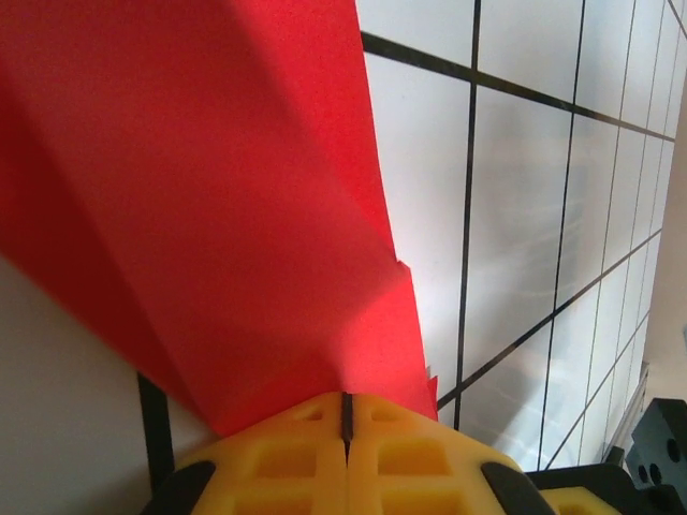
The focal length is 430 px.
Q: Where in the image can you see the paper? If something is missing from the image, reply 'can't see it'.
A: (215, 193)
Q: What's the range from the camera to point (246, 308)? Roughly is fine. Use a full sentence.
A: From the look of it, point (246, 308) is 3 in from the camera.
